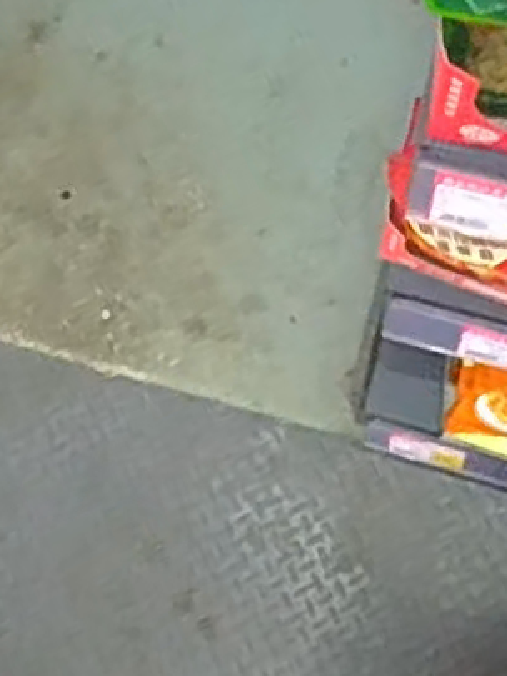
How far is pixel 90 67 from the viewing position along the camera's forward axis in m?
1.544

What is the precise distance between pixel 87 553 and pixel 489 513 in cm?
49.7

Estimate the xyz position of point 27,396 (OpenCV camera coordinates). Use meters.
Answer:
(-0.294, 0.073, 1.415)

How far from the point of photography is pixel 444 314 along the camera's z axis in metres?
0.845

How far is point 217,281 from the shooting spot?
142.0 centimetres

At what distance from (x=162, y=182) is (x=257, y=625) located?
58.4 cm

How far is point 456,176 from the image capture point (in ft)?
1.751

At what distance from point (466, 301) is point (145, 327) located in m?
0.650

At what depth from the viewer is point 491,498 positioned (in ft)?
4.359

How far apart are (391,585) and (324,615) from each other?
87mm

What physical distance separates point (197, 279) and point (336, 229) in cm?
19.6

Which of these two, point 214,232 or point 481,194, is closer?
point 481,194

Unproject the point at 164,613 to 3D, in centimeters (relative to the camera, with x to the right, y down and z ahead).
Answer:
(-10.7, 32.7, 134.9)

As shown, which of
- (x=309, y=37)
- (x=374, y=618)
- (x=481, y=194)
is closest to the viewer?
(x=481, y=194)

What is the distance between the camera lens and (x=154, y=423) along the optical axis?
54.56 inches

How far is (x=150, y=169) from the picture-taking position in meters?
1.475

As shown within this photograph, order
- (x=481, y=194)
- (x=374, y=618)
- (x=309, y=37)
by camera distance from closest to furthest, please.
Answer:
(x=481, y=194) → (x=374, y=618) → (x=309, y=37)

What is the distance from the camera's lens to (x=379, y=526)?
1329mm

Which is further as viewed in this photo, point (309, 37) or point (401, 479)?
point (309, 37)

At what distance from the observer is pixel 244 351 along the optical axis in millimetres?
1390

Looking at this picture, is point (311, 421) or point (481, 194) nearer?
point (481, 194)

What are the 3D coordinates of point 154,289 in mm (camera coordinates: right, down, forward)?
(-132, -65, 1418)

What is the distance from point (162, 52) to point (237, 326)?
0.436m
